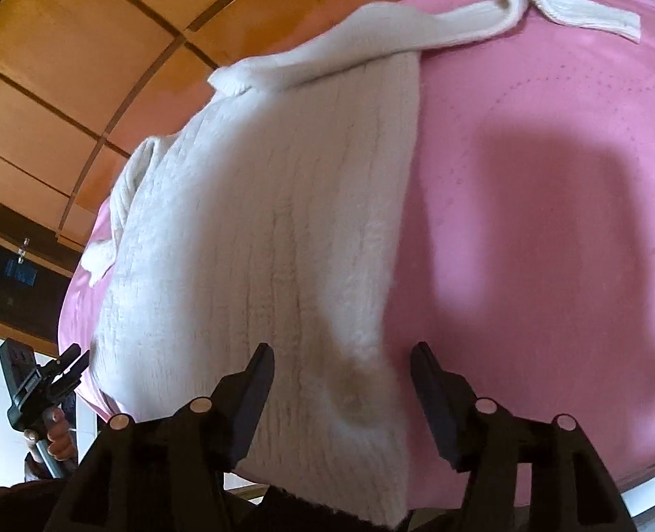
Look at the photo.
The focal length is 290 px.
**Question:** Report the point-to-point distance between the spot at pixel <508, 358> and the spot at pixel <533, 371>. (Unit: cm)
**Answer:** 1.4 centimetres.

**Question:** 18 centimetres — is the spot at pixel <533, 371> closer than that to the camera?
(A) Yes
(B) No
**Answer:** A

**Question:** Can you tell how far the spot at pixel <508, 358> is from the camera?
(A) 10.7 centimetres
(B) 17.8 centimetres
**Answer:** A

**Question:** How far is the spot at pixel <183, 48> to the spot at pixel <536, 285>?
(A) 117.1 centimetres
(B) 56.8 centimetres
(C) 241.6 centimetres
**Answer:** B

**Question:** Let me know the depth of the spot at pixel <536, 285>.
(A) 2.4 centimetres
(B) 10.8 centimetres
(C) 5.1 centimetres
**Answer:** B

**Question:** What's the depth of the spot at pixel <183, 48> in this frame?
(A) 35.0 centimetres
(B) 49.1 centimetres
**Answer:** A

